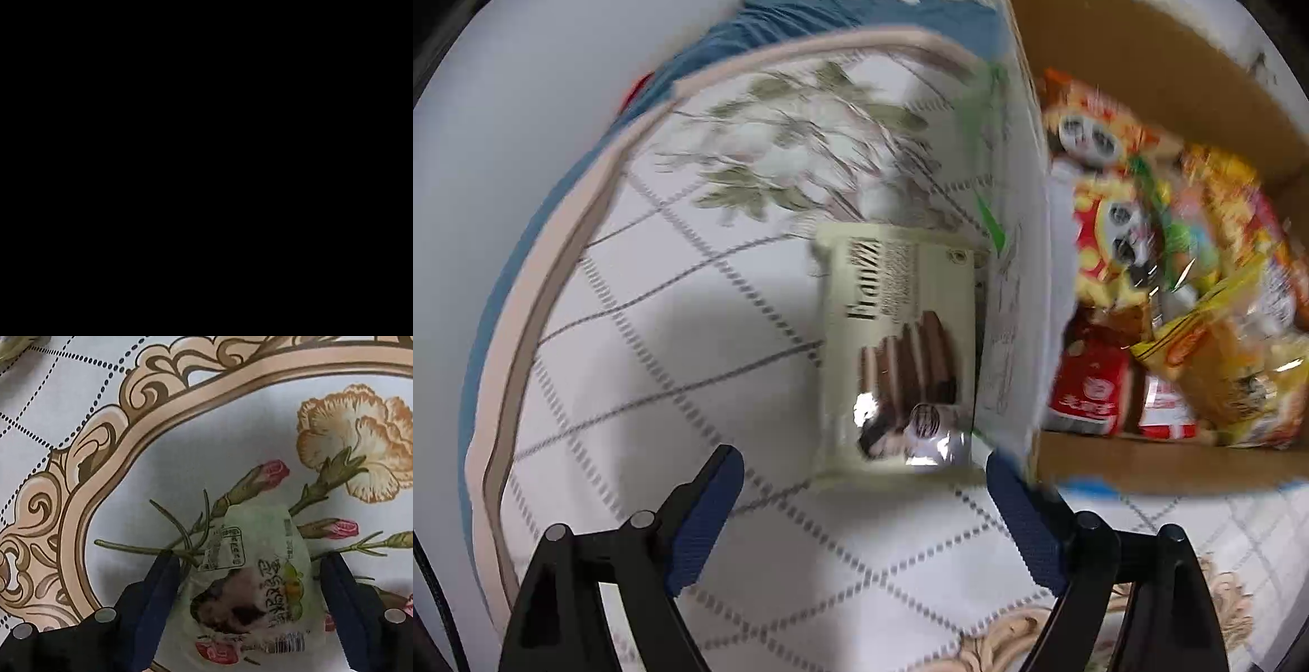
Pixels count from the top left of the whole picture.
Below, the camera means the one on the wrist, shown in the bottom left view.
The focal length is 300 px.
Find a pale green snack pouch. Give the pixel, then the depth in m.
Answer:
(251, 582), 0.106 m

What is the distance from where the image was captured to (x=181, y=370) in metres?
0.126

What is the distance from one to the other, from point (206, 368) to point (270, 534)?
7.5 centimetres

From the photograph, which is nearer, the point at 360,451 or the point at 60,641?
the point at 60,641

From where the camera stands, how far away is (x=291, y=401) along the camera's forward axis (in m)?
0.107

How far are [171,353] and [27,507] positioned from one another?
0.121 m

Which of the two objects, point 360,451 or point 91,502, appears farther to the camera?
point 91,502

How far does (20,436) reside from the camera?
16.2 cm

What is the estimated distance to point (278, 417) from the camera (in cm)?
11.0

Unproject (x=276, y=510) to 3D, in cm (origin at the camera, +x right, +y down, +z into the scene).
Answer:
(2.5, 0.2, 10.5)

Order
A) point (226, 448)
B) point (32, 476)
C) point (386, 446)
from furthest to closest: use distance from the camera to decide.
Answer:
point (32, 476), point (226, 448), point (386, 446)

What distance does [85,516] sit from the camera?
0.144 meters

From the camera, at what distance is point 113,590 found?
0.138m

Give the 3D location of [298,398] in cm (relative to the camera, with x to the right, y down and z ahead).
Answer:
(3.5, -4.0, 10.6)

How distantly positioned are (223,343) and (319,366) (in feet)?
0.143

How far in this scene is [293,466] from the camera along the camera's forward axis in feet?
0.355

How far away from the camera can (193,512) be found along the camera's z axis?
0.124m

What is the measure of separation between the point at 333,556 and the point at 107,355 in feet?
0.488
